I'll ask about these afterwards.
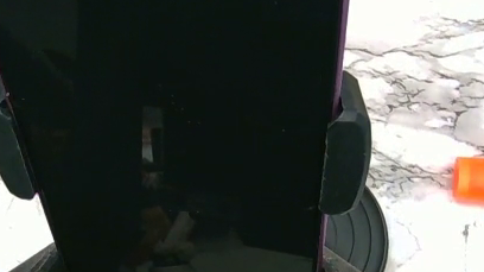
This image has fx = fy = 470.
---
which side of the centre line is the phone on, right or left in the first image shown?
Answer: left
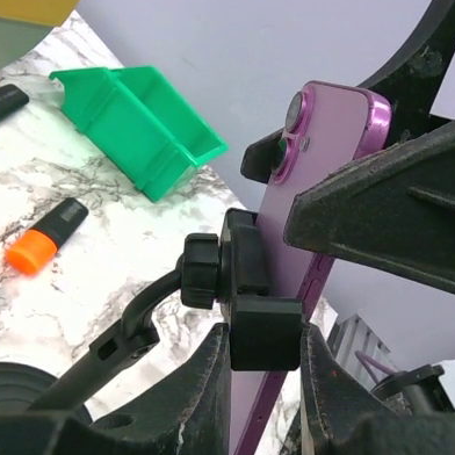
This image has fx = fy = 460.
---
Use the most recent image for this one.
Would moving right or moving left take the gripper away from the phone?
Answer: left
